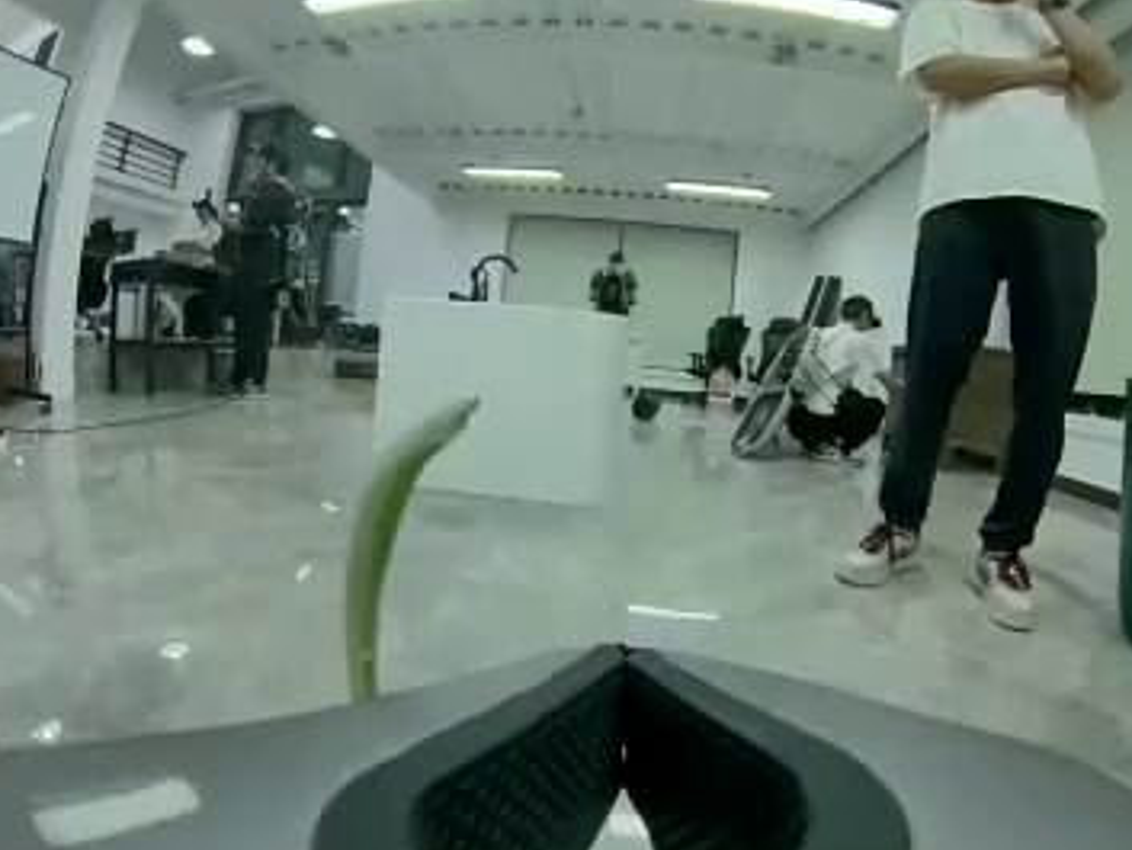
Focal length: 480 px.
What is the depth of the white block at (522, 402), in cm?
142.3
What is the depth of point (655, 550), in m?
1.10
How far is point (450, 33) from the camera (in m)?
2.93
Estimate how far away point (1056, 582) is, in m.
0.93
